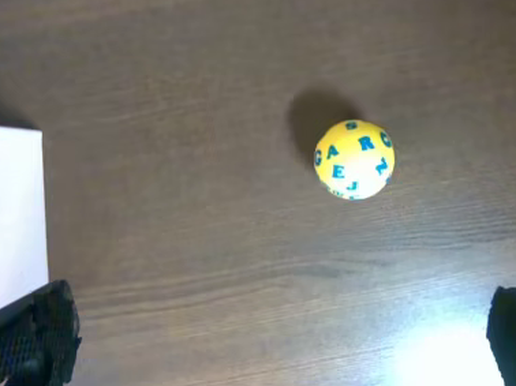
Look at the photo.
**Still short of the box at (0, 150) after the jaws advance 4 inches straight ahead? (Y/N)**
Y.

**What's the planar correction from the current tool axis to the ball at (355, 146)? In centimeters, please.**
The sideways and vertical offset from the gripper's axis to the ball at (355, 146) is 4.9 centimeters to the right and 7.3 centimeters down.

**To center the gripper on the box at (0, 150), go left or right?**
With the gripper as reference, the box at (0, 150) sits to the left.

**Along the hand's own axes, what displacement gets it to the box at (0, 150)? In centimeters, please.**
In the gripper frame, the offset from the fingertips to the box at (0, 150) is 21.5 centimeters to the left, 6.8 centimeters down and 22.1 centimeters forward.

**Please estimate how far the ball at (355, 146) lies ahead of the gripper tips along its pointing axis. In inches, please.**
The remaining forward travel before the fingers are even with the ball at (355, 146) is 9.5 inches.

